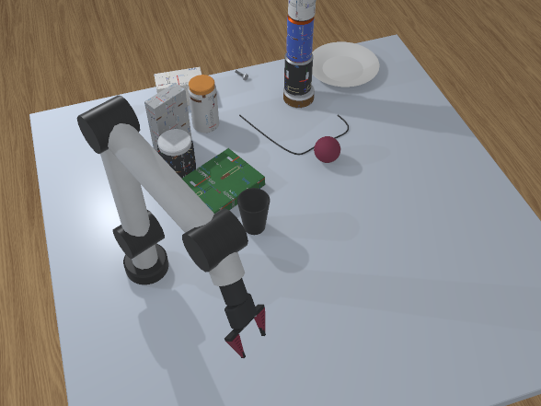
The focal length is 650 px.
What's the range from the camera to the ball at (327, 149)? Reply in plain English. 1.59 m or so.
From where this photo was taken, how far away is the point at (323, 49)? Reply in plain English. Maybe 1.91 m.
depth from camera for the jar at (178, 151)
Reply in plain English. The jar at (178, 151) sits about 1.52 m away.
